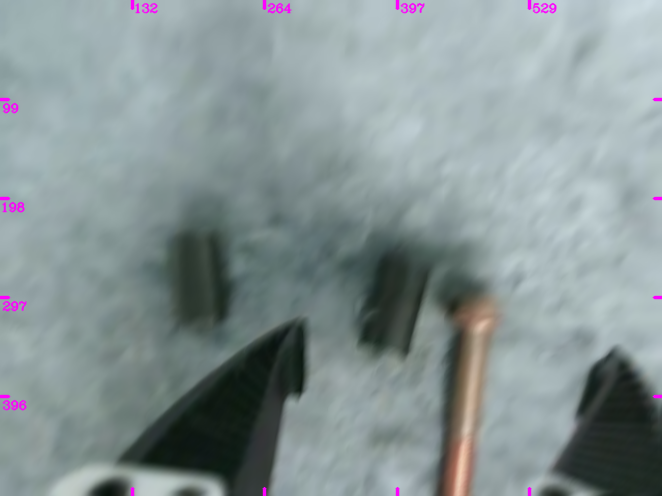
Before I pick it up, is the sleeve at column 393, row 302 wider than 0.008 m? Yep.
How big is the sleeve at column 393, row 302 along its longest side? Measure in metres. 0.036
